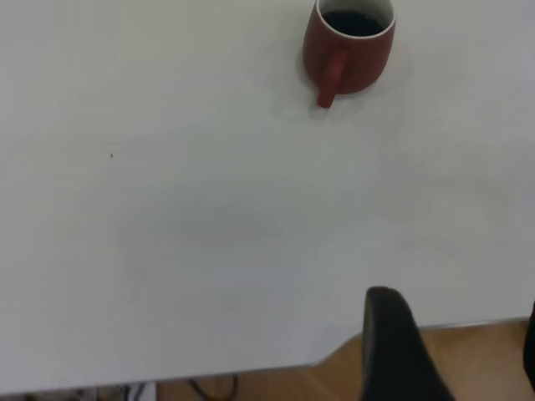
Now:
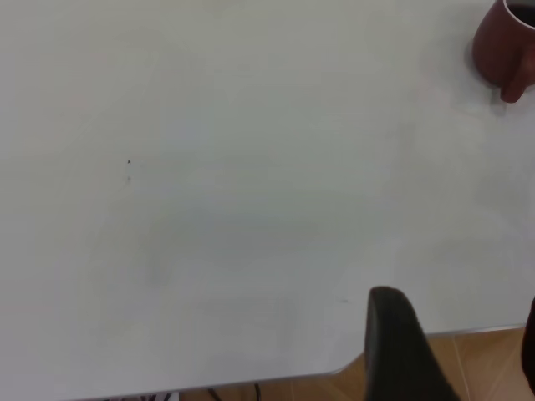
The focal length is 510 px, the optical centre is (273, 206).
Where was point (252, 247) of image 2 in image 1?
[236, 238]
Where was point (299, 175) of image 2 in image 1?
[285, 166]
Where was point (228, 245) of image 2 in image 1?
[212, 235]
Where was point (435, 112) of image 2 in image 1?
[421, 108]
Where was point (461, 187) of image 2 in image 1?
[444, 183]
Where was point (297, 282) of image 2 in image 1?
[280, 274]
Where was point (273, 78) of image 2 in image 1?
[262, 68]
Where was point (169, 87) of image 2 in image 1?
[155, 73]
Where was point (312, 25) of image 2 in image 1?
[302, 15]
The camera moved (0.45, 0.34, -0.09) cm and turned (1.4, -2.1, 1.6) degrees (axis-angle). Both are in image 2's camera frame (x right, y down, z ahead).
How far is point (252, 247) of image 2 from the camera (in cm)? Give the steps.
In image 1: (236, 238)
Lens distortion: small
Without the rotation = (236, 238) rotated by (-1.4, 2.1, -1.6) degrees = (256, 251)
Shift in x = 256 − 252 = 4 px, too small to triangulate
Estimated depth ≈ 49.7 cm
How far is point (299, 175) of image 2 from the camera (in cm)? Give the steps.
In image 1: (285, 166)
Lens distortion: small
Without the rotation = (285, 166) rotated by (-1.4, 2.1, -1.6) degrees = (303, 178)
Shift in x = 303 − 299 = 4 px, too small to triangulate
Estimated depth ≈ 53.3 cm
